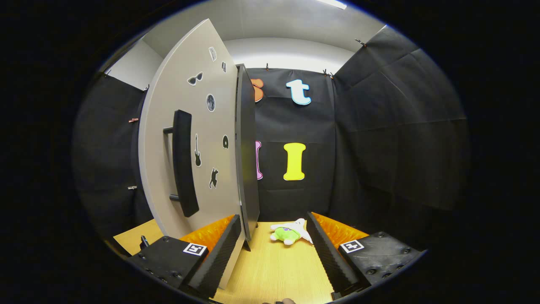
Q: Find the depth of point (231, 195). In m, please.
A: about 0.369 m
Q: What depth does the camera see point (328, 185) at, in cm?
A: about 95.1 cm
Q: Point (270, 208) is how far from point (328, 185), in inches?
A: about 19.2 in
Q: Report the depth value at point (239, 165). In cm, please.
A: about 43.5 cm
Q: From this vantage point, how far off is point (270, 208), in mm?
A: about 921 mm
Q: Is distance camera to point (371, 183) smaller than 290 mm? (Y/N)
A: N
